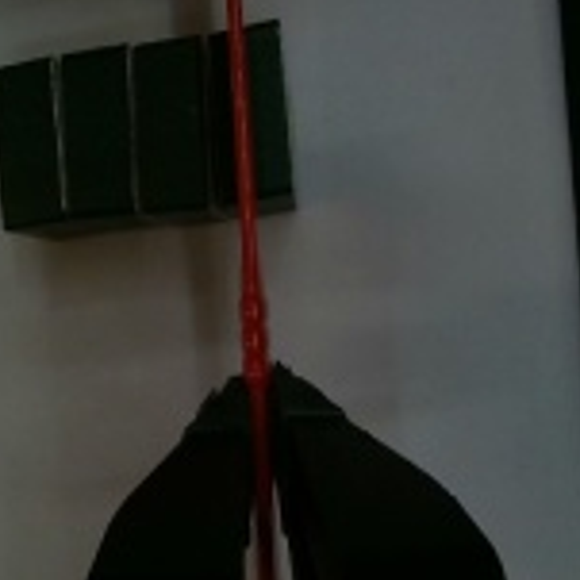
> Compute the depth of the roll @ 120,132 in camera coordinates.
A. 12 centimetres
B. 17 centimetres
B
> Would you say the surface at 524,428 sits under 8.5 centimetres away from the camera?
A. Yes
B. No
B
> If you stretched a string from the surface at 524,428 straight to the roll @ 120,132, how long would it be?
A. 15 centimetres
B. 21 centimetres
A
